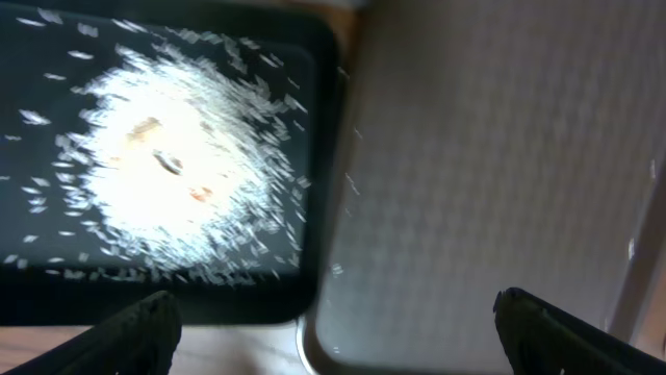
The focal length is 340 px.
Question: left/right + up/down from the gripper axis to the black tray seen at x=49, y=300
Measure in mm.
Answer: left: 176 mm and down: 81 mm

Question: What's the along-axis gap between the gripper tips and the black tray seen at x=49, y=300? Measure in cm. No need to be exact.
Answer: approximately 8 cm

